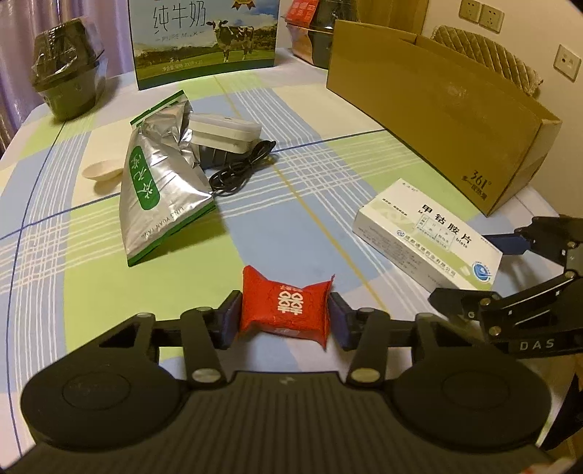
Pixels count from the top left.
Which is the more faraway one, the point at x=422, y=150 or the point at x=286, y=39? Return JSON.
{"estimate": "point at x=286, y=39"}

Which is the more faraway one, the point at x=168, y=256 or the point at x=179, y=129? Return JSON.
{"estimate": "point at x=179, y=129"}

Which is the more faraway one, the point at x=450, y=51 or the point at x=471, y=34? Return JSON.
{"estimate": "point at x=471, y=34"}

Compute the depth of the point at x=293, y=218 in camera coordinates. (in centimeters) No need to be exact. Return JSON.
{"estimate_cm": 22}

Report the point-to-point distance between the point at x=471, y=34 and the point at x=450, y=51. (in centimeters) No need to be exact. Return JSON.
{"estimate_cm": 47}

